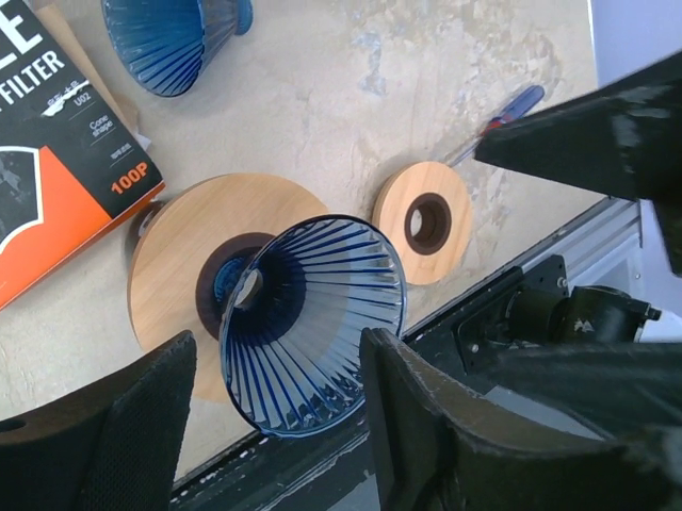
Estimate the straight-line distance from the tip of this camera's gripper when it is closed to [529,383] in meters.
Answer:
0.073

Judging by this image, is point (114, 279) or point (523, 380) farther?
point (114, 279)

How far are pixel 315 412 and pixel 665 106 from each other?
0.179 meters

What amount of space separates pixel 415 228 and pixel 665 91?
30.5 centimetres

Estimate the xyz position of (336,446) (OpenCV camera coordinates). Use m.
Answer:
(-0.005, 0.191, 0.456)

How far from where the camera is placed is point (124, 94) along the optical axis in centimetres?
30.8

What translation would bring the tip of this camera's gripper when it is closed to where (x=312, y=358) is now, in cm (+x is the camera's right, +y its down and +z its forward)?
(0.3, 2.6, 8.4)

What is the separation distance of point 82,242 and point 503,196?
0.448m

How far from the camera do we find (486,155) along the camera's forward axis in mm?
188

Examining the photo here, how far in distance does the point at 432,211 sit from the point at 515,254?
169 mm

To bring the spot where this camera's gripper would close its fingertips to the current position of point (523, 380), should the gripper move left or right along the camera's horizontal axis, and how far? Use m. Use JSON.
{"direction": "right", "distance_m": 0.069}

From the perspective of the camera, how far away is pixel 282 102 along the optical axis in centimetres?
37.6

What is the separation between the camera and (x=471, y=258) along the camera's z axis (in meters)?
0.531

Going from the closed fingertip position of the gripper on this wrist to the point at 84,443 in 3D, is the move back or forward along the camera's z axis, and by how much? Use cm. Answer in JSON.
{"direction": "back", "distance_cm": 8.3}

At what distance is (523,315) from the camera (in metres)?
0.531

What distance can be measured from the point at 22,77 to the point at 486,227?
45.8cm

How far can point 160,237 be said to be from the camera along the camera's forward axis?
0.201 metres

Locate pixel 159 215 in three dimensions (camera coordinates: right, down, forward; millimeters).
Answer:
(-82, -18, 202)

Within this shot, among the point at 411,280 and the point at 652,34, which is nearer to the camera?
the point at 411,280

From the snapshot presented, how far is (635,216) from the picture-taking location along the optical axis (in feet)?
2.318

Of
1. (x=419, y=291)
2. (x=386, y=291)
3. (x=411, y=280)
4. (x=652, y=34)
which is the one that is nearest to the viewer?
(x=386, y=291)

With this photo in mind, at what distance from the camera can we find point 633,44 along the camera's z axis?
609mm

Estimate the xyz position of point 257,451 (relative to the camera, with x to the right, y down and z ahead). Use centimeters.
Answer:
(-7.6, 17.8, 40.6)

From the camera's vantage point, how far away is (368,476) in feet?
1.590

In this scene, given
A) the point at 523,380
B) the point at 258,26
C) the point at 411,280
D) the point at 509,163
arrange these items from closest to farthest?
the point at 523,380
the point at 509,163
the point at 258,26
the point at 411,280

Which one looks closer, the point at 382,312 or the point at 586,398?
the point at 586,398

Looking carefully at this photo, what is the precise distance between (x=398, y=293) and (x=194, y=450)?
265 millimetres
